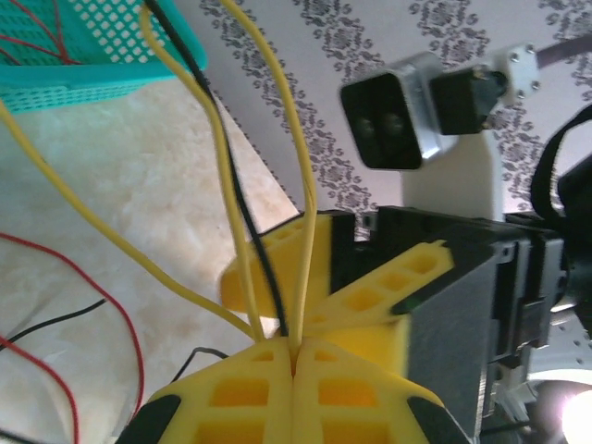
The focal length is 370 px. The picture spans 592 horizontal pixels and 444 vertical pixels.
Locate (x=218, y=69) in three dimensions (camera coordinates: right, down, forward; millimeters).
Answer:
(-126, -276, 645)

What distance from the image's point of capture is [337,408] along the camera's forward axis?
0.200 ft

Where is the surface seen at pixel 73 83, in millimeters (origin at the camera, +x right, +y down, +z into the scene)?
(-143, -94, 239)

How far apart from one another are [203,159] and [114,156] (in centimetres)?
13.6

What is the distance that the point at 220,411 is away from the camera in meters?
0.060

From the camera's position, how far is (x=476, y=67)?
0.132 metres

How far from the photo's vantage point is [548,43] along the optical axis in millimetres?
494

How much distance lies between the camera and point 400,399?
0.064 m

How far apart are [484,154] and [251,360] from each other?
12.1cm

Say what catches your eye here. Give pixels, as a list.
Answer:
- cables (301, 157)

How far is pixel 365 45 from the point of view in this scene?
562mm

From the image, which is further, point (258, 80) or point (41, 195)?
point (258, 80)

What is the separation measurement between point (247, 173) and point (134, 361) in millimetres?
337

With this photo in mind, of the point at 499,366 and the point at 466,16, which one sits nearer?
the point at 499,366

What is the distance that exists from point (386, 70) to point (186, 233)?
0.317 meters

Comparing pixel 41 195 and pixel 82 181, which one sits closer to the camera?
pixel 41 195

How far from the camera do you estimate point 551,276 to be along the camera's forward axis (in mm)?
130

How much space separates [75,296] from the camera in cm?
28.4
